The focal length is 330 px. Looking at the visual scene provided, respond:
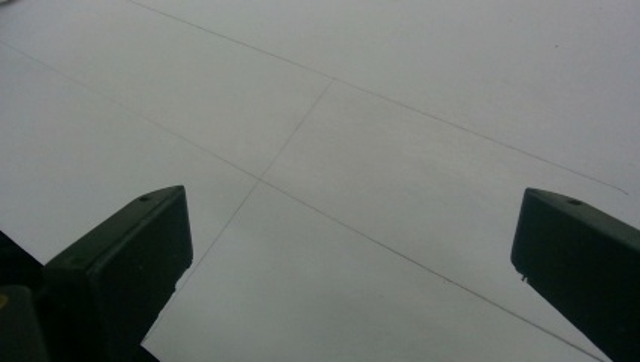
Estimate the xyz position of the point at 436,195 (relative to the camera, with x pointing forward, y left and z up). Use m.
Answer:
(0.191, -0.068, -0.009)

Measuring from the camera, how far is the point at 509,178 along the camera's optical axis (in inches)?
7.52

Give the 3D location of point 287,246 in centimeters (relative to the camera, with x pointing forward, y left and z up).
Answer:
(18.6, 1.8, -3.7)

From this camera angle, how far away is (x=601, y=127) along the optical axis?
0.656 ft

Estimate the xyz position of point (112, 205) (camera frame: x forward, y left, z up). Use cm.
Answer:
(20.6, 13.1, -1.6)

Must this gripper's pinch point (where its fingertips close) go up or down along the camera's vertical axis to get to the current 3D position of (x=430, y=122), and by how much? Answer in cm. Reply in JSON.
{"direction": "up", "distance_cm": 4.4}

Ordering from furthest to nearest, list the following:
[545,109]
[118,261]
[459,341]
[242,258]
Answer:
[545,109], [242,258], [459,341], [118,261]

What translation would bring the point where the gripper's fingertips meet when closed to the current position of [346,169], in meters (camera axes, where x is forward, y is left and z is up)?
(0.091, -0.008, 0.013)

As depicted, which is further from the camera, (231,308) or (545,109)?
(545,109)

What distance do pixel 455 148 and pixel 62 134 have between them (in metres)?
0.273

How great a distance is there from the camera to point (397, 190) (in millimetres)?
194

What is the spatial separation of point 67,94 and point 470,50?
1.008 ft

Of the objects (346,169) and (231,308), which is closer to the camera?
(231,308)

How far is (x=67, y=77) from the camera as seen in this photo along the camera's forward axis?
0.262m

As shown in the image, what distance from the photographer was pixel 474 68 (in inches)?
9.01

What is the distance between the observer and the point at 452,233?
0.181 meters

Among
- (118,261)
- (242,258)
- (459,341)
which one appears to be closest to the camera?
(118,261)

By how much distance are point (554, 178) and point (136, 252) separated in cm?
21.3

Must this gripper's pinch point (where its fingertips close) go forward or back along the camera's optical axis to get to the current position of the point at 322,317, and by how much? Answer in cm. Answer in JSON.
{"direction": "forward", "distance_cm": 5.6}

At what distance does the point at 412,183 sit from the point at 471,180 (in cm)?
3.4

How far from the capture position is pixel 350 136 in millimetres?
213

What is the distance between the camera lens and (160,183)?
0.692ft

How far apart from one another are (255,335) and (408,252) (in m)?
0.091

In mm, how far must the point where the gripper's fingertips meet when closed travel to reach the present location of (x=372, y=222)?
80

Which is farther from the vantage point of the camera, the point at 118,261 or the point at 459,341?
the point at 459,341

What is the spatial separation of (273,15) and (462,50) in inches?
5.99

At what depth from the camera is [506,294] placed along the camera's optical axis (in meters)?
0.164
